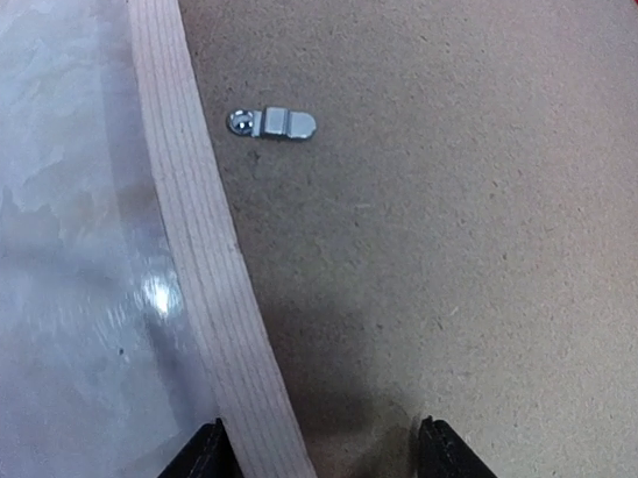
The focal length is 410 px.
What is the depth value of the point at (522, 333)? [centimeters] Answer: 12.0 cm
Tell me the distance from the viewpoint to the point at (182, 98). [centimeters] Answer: 11.1 cm
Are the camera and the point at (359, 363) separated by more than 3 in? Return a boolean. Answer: true
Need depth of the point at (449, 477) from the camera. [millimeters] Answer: 69 mm
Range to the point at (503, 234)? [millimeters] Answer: 126 mm
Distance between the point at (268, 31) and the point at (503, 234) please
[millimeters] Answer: 103 mm
